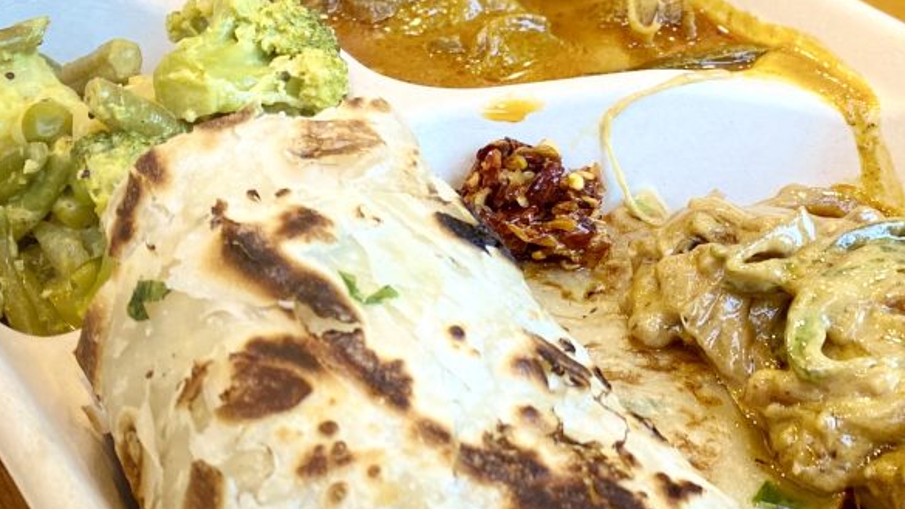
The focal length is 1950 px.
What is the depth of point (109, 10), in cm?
44.0
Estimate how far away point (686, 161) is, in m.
0.440
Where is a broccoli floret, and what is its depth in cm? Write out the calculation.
Location: (248, 53)
Edge pixels: (166, 53), (342, 58)
Apparent size = sqrt((342 - 166)^2 + (58 - 53)^2) = 176 px
True size ≈ 3.7 cm
Depth = focal length * true size / apparent size = 1950 * 3.7 / 176 = 41.0 cm
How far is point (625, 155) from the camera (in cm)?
43.7
